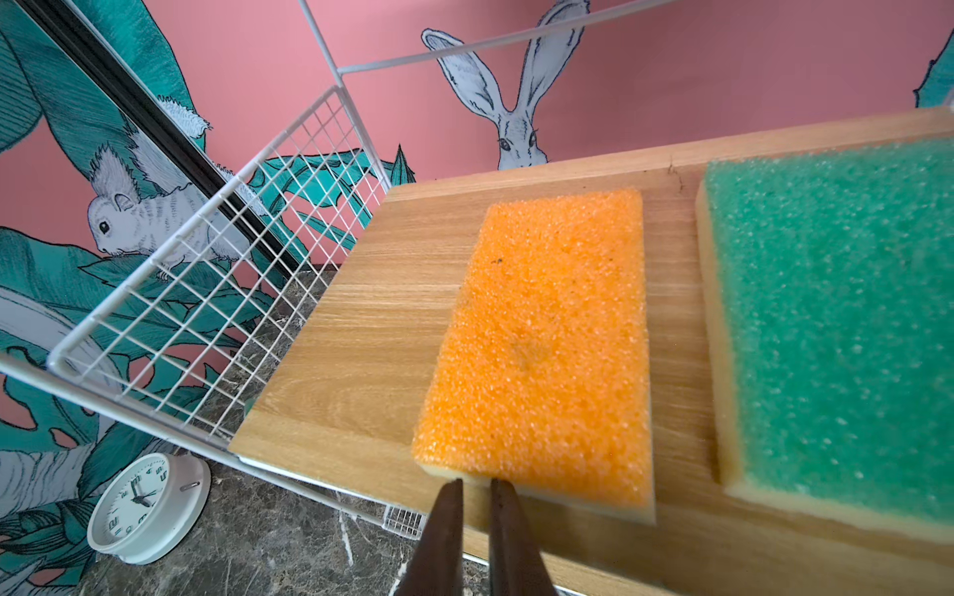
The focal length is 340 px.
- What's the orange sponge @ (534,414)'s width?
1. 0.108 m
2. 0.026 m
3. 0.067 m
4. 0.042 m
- 3
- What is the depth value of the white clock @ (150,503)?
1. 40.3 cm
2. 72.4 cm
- 1
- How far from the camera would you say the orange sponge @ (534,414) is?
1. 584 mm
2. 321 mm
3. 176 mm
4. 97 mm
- 4
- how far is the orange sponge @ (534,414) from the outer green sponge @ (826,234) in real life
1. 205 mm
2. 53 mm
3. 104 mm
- 3
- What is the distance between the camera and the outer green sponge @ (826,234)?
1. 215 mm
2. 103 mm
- 2
